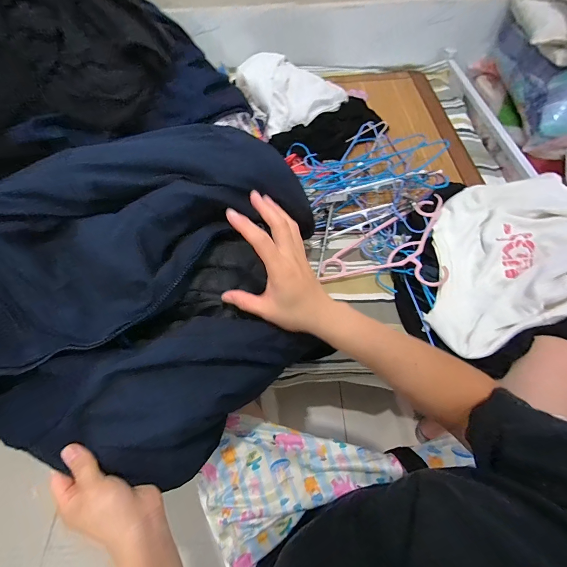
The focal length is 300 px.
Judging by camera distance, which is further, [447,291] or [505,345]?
[447,291]

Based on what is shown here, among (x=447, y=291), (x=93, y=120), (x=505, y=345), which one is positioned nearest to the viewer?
(x=93, y=120)

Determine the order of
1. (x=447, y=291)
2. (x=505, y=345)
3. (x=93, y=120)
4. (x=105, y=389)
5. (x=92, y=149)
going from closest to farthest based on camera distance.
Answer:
(x=105, y=389), (x=92, y=149), (x=93, y=120), (x=505, y=345), (x=447, y=291)

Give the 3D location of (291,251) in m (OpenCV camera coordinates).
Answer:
(0.009, -0.036, 0.339)

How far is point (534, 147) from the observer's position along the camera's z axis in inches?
44.05

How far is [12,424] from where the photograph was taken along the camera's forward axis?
306 millimetres

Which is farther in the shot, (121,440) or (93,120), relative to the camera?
(93,120)

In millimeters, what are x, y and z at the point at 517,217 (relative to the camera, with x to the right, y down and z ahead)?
(555, -156, 718)

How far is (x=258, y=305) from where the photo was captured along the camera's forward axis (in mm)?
340

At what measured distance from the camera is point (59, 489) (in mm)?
314

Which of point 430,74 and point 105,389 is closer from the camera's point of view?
point 105,389

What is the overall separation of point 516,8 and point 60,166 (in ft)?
5.554

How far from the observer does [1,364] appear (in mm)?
286

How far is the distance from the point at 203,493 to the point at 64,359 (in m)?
0.348

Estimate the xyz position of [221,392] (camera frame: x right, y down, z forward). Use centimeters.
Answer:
(-6.9, 12.2, 33.9)

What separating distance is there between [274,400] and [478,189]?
0.826 metres

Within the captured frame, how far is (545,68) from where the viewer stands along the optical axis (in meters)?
1.067

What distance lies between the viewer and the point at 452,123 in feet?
3.650

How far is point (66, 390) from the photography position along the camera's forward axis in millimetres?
307

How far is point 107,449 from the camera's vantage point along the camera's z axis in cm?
32.6

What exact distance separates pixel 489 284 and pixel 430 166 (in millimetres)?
499

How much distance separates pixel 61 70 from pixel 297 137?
585 mm

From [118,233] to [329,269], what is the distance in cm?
47.1
